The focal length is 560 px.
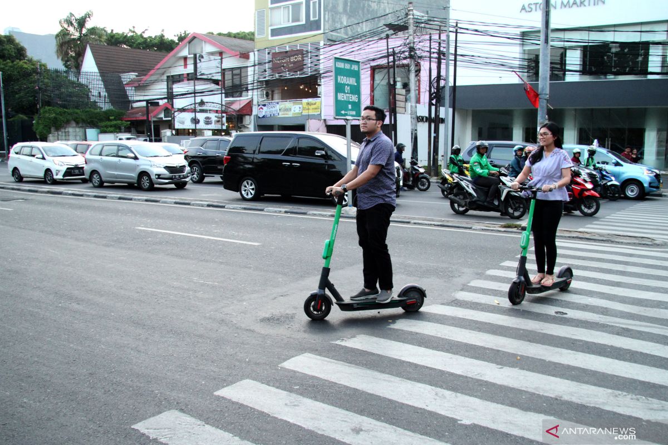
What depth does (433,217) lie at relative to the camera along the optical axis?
1273 cm

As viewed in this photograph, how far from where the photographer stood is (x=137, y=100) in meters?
46.7

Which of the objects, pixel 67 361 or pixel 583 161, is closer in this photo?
pixel 67 361

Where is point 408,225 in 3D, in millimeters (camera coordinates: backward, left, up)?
(-11398, -1527, -51)

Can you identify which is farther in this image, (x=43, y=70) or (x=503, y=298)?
(x=43, y=70)

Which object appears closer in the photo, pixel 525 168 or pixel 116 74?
pixel 525 168

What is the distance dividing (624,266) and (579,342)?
11.2 ft

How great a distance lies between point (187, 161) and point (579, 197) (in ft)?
50.0

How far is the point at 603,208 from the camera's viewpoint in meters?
15.1

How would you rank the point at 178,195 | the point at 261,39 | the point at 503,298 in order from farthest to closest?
the point at 261,39
the point at 178,195
the point at 503,298

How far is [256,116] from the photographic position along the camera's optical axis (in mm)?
39750

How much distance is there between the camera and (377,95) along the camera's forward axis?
36.7 metres

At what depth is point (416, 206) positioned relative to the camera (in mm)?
14844

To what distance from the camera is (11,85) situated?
47219mm

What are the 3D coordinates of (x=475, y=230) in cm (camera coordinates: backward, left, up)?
(-1082, -273, -15)

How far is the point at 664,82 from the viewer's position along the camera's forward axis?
85.7ft

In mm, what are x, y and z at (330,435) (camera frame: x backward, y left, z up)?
(-3266, 21, -1247)

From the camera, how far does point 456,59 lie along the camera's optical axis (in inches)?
1115

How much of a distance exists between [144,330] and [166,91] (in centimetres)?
4359

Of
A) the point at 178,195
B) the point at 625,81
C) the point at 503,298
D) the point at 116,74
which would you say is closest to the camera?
the point at 503,298

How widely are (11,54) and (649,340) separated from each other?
57525mm

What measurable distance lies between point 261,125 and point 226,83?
5.06 meters

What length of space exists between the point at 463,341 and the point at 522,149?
10.2 metres
